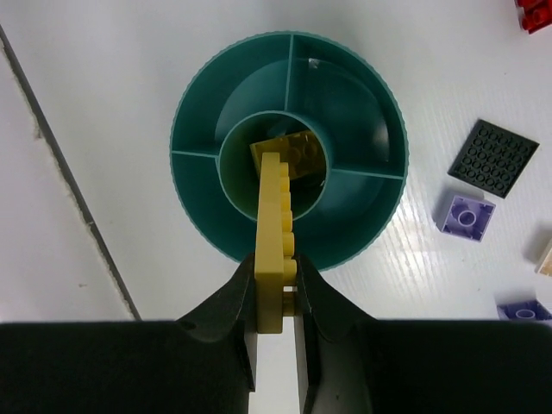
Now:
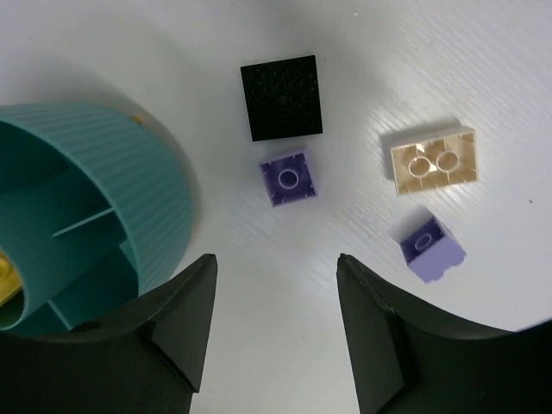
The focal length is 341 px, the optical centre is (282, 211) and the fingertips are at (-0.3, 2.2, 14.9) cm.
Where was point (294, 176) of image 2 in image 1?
[472, 219]
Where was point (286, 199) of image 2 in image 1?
[454, 232]
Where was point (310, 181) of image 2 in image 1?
[483, 229]
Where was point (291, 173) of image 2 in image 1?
[472, 216]
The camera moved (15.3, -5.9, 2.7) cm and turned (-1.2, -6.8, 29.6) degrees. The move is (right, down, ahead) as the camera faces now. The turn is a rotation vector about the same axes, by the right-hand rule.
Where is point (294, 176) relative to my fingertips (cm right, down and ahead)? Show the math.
In image 1: (472, 219)
Lens distortion: small
Corrected for the turn = (472, 219) rotated by (1.2, 6.8, -29.6) degrees = (503, 99)
Parallax in x = 503 − 294 = 209 px
Pixels from centre = 503 − 282 = 221 px
Depth = (focal length × move right − pixels from centre × move ahead) / parallax = (341 × 15.3 − 221 × 2.7) / 209 = (5217.3 − 596.7) / 209 = 4620.6 / 209 = 22.1 cm
Right of the camera = (x − centre x) × depth / focal length = (294 − 282) × 22.1 / 341 = 0.8 cm
Down from the camera = (y − centre y) × depth / focal length = (176 − 211) × 22.1 / 341 = -2.3 cm
Offset = (right, down, depth) − fingertips = (0.8, -2.3, 22.1) − (-0.3, 2.2, 14.9) = (1.1, -4.5, 7.2) cm
Between the fingers? no
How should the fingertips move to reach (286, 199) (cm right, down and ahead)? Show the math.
In image 1: (454, 232)
Lens distortion: small
Corrected for the turn = (454, 232) rotated by (1.2, 6.8, -29.6) degrees = (492, 122)
Parallax in x = 492 − 286 = 206 px
Pixels from centre = 492 − 282 = 210 px
Depth = (focal length × move right − pixels from centre × move ahead) / parallax = (341 × 15.3 − 210 × 2.7) / 206 = (5217.3 − 567) / 206 = 4650.3 / 206 = 22.6 cm
Right of the camera = (x − centre x) × depth / focal length = (286 − 282) × 22.6 / 341 = 0.3 cm
Down from the camera = (y − centre y) × depth / focal length = (199 − 211) × 22.6 / 341 = -0.8 cm
Offset = (right, down, depth) − fingertips = (0.3, -0.8, 22.6) − (-0.3, 2.2, 14.9) = (0.6, -3.0, 7.7) cm
Between the fingers? no
